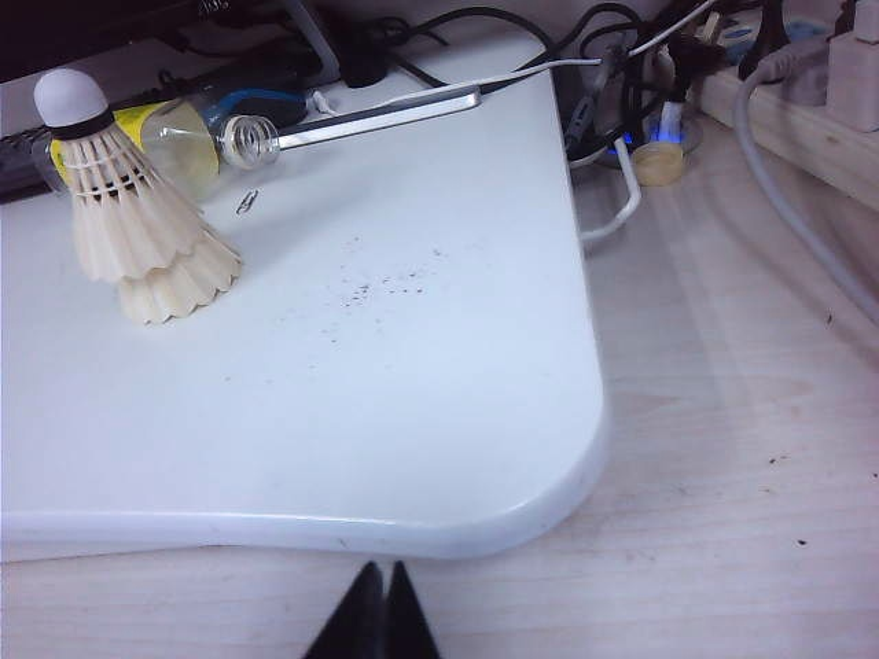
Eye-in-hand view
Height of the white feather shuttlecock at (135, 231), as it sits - 10.8 cm.
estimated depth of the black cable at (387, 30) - 52.1 cm.
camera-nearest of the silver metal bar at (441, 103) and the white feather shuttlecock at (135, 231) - The white feather shuttlecock.
